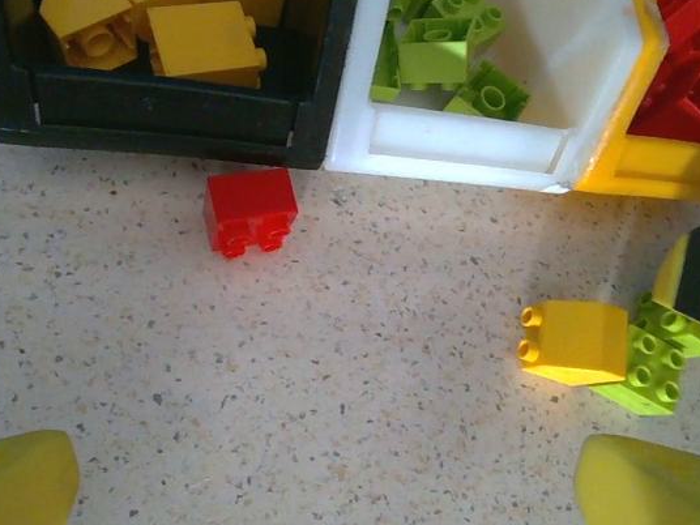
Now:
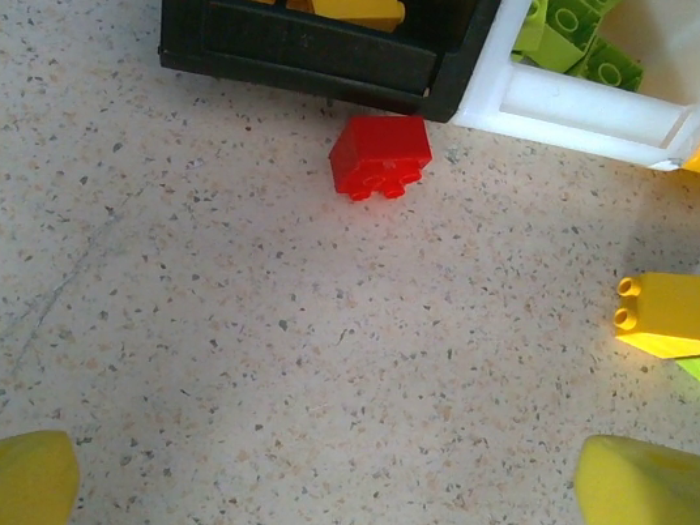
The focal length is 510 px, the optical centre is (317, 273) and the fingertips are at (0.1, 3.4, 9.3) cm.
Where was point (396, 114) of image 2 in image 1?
[262, 167]
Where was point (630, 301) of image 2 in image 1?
[532, 332]
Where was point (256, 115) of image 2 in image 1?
[122, 177]
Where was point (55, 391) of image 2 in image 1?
out of view
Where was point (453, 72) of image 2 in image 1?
[311, 121]
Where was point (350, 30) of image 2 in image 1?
[196, 88]
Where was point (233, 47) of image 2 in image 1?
[72, 117]
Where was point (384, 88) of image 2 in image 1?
[244, 142]
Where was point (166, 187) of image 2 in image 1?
[24, 265]
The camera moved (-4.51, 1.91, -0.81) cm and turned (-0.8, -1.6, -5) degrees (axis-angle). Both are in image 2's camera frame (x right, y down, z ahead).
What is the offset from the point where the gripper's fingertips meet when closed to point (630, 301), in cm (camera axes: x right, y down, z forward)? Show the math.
Match in image 1: (532, 332)
Lens distortion: small
Corrected for the turn = (532, 332) rotated by (0.8, 1.6, 5) degrees = (543, 345)
Parallax in x = 543 - 630 = -87 px
Pixels from centre = 543 - 317 = 226 px
Depth = (focal length * move right - pixels from centre * move ahead) / parallax = (510 * (-4.51) - 226 * (-0.81)) / (-87) = (-2300.1 - (-183.06)) / (-87) = -2117.04 / (-87) = 24.3 cm
Right of the camera = (x - centre x) * depth / focal length = (630 - 317) * 24.3 / 510 = 14.9 cm
Down from the camera = (y - centre y) * depth / focal length = (301 - 273) * 24.3 / 510 = 1.3 cm
From the fingertips = (right, down, depth) - fingertips = (14.9, 1.3, 24.3) - (0.1, 3.4, 9.3) = (14.8, -2.1, 15.0) cm
Between the fingers? no
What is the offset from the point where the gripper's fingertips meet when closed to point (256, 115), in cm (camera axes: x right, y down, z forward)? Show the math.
Match in image 1: (122, 177)
Lens distortion: small
Corrected for the turn = (122, 177) rotated by (0.8, 1.6, 5) degrees = (147, 155)
Parallax in x = 147 - 256 = -109 px
Pixels from centre = 147 - 317 = -170 px
Depth = (focal length * move right - pixels from centre * move ahead) / parallax = (510 * (-4.51) - (-170) * (-0.81)) / (-109) = (-2300.1 - 137.7) / (-109) = -2437.8 / (-109) = 22.4 cm
Right of the camera = (x - centre x) * depth / focal length = (256 - 317) * 22.4 / 510 = -2.7 cm
Down from the camera = (y - centre y) * depth / focal length = (115 - 273) * 22.4 / 510 = -6.9 cm
From the fingertips = (right, down, depth) - fingertips = (-2.7, -6.9, 22.4) - (0.1, 3.4, 9.3) = (-2.8, -10.3, 13.1) cm
Between the fingers? no
